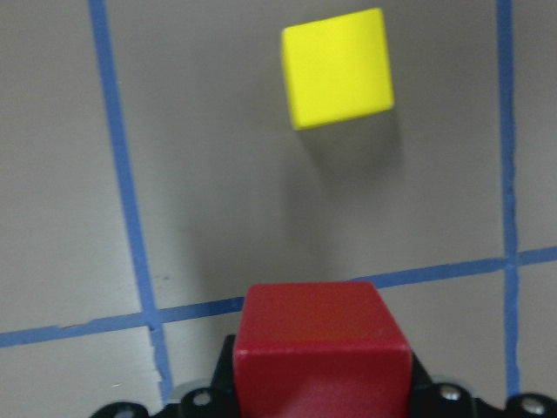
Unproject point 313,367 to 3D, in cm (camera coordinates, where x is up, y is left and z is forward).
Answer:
(-4.7, -0.8, 12.1)

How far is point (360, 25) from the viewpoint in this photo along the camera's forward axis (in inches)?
8.85

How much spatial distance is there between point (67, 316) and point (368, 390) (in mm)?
258

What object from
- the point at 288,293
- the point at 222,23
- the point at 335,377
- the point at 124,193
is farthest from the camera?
the point at 124,193

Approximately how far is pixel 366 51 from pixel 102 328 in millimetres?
264

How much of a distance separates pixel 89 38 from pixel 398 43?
19.9 centimetres

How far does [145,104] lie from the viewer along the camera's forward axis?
0.269 metres

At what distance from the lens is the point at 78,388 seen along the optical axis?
311mm

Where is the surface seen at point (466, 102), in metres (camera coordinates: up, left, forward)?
(0.069, -0.119, 0.266)

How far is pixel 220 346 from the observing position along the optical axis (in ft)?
1.005

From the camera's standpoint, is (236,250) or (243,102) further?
(236,250)

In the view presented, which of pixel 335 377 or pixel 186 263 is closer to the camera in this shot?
pixel 335 377

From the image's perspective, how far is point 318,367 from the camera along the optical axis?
4.76 inches

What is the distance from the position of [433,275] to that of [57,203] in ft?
0.885

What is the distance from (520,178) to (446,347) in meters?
0.133

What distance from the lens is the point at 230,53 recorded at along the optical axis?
10.42 inches

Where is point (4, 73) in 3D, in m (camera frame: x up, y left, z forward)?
(0.087, 0.182, 0.263)

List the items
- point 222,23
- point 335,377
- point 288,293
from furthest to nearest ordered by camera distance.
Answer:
point 222,23 → point 288,293 → point 335,377

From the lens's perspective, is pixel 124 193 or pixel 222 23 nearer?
pixel 222 23

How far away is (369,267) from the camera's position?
0.292m

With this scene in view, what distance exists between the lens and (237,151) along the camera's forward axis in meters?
0.277

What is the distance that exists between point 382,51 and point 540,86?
0.122m

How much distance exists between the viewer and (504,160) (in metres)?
0.275
